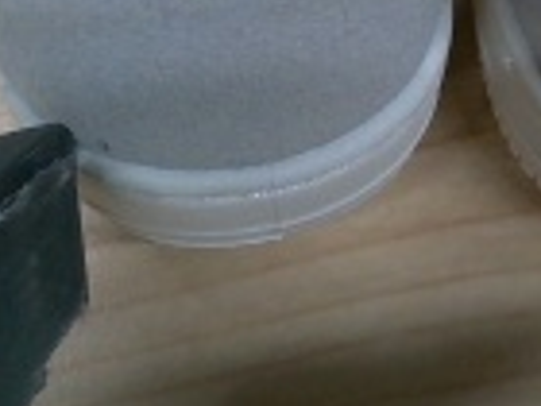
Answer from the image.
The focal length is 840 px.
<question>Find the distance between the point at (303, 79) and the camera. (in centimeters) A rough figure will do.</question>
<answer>Approximately 9 cm</answer>
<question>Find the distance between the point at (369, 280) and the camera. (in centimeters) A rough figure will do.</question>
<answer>Approximately 13 cm</answer>
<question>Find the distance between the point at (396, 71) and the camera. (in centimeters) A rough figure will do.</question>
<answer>Approximately 9 cm</answer>
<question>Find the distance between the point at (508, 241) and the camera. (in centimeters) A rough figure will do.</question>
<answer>Approximately 13 cm</answer>
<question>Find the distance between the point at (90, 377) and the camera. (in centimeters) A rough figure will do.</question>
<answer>Approximately 13 cm</answer>
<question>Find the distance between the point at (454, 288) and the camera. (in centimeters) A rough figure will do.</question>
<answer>Approximately 13 cm</answer>
